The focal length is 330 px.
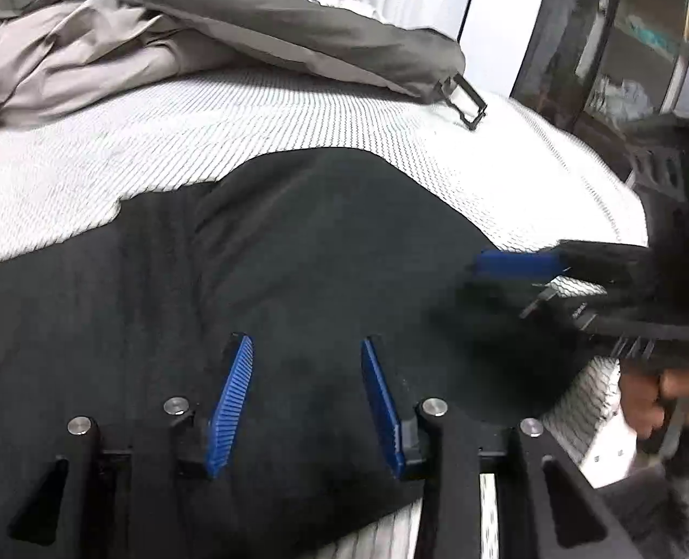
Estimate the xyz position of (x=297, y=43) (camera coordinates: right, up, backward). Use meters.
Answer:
(-0.076, 0.434, -0.512)

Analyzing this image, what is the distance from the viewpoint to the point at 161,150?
0.360 metres

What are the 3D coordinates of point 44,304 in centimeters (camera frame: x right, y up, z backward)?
(-21.2, -2.1, -17.2)

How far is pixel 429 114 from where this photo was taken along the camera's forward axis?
0.671 m

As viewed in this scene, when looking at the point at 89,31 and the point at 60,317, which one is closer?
the point at 60,317

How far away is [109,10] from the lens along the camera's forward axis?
37.2 centimetres

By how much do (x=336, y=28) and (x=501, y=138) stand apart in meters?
0.430

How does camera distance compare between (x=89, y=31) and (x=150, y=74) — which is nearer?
(x=89, y=31)

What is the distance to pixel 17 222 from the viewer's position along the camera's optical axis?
22.5 cm

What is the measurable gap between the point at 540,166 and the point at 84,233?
787 millimetres

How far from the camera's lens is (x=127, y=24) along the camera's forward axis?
0.409m

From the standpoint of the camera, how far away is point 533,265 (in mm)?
215

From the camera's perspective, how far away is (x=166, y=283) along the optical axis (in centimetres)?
21.7

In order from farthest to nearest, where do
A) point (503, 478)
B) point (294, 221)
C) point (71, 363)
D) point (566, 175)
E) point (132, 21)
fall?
point (566, 175), point (132, 21), point (294, 221), point (71, 363), point (503, 478)

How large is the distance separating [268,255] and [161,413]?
0.192 meters

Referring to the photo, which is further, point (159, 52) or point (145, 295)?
point (159, 52)

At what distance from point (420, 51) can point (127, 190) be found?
64.1 centimetres

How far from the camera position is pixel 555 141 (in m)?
0.747

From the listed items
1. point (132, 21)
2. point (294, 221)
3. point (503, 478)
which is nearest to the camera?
point (503, 478)

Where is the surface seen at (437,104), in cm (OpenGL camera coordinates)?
(23.8, 42.2, -73.0)

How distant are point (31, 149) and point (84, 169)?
0.158m

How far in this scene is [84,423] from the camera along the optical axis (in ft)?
0.195

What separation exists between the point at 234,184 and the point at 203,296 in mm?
125
